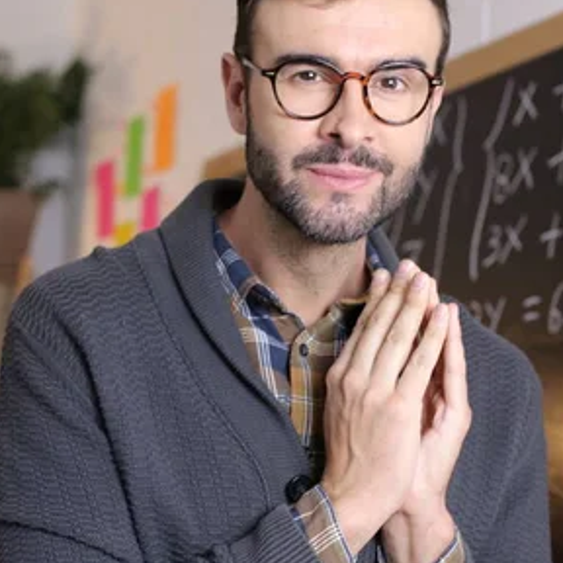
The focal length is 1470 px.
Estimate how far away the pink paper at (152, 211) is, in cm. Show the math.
Opposite edges: (152, 186), (150, 229)
Actual size ≈ 13.0 cm
Apparent size = √((152 - 150)² + (229 - 186)²) = 43 px
Distance from the camera = focal length · actual size / apparent size = 1470 · 13.0 / 43 = 444.4 cm
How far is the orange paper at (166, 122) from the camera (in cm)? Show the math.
Opposite edges: (166, 86), (163, 172)
Actual size ≈ 25.5 cm
Apparent size = √((166 - 163)² + (172 - 86)²) = 86 px
Distance from the camera = focal length · actual size / apparent size = 1470 · 25.5 / 86 = 435.9 cm
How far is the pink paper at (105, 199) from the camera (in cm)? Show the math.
Opposite edges: (104, 160), (104, 238)
Actual size ≈ 26.0 cm
Apparent size = 238 - 160 = 78 px
Distance from the camera = focal length · actual size / apparent size = 1470 · 26.0 / 78 = 490.0 cm
